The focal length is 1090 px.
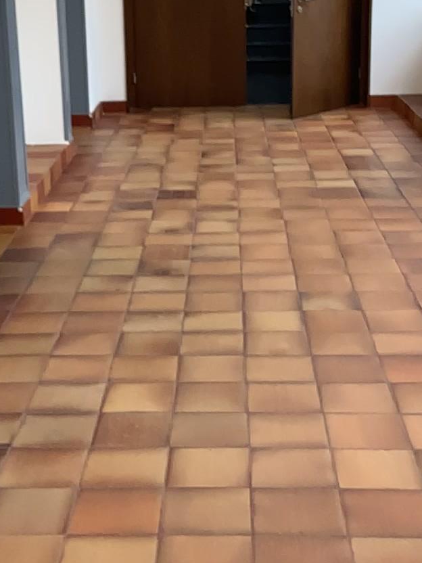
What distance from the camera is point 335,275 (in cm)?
486

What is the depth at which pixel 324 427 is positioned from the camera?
3.46 meters

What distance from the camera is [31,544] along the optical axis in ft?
9.29

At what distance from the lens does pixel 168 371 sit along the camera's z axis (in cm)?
390

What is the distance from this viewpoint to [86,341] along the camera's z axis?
4191 mm

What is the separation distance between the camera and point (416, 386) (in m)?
3.74

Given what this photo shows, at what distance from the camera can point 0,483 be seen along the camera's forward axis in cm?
314

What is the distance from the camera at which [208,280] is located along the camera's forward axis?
4.84 meters

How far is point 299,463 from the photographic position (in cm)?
324
